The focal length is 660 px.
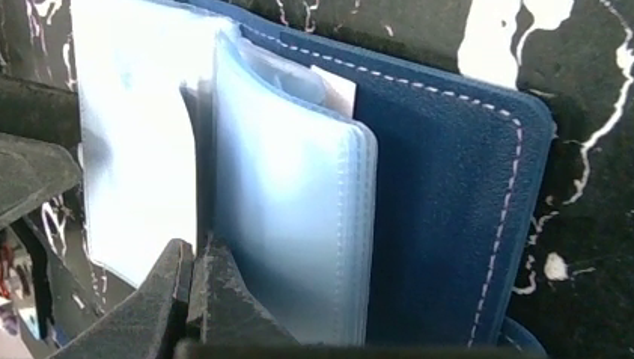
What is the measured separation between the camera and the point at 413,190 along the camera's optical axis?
12.8 centimetres

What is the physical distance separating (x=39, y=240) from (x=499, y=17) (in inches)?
12.10

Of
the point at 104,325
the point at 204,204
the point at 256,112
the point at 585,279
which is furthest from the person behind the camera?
the point at 204,204

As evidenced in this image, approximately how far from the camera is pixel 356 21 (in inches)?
5.16

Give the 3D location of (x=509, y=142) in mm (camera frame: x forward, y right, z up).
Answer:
(112, 31, 6)

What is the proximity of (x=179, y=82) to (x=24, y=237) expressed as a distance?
0.226 meters

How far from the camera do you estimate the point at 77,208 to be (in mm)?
278

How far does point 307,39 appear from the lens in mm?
138

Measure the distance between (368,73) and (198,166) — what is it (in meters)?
0.057

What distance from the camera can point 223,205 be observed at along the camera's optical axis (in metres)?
0.158

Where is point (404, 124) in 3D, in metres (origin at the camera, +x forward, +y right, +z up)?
(0.126, 0.016, 0.010)

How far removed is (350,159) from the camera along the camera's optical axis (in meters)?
0.122

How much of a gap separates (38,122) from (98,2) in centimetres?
6.2

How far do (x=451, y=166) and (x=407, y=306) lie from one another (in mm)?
33

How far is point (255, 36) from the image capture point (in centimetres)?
15.2

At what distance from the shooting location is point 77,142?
8.70 inches

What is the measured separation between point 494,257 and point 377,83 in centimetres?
3.8

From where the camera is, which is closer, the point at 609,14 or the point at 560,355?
the point at 609,14

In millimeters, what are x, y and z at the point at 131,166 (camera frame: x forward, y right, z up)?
(193, -56, 4)

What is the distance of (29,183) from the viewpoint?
0.618 feet

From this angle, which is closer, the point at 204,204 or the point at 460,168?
the point at 460,168

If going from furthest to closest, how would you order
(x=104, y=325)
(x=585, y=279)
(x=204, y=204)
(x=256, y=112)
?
1. (x=204, y=204)
2. (x=256, y=112)
3. (x=585, y=279)
4. (x=104, y=325)

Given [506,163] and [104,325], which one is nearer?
[104,325]
